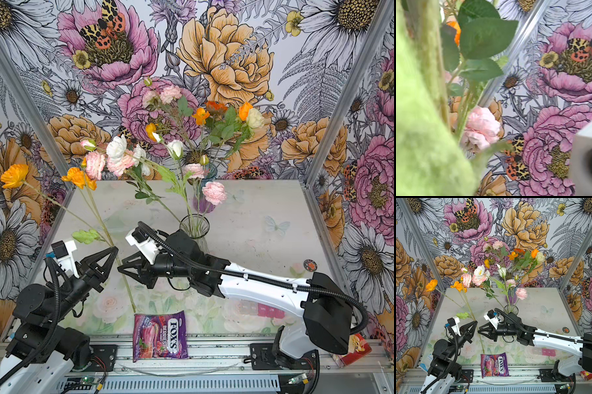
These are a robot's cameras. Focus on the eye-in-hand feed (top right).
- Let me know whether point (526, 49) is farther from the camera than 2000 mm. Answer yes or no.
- No
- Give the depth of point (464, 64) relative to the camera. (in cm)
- About 21.0 cm
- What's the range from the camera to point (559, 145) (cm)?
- About 87.6 cm
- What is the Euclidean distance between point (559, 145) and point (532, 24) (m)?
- About 0.440 m
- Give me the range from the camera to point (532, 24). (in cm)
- About 103.7 cm
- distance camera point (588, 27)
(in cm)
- About 94.5 cm
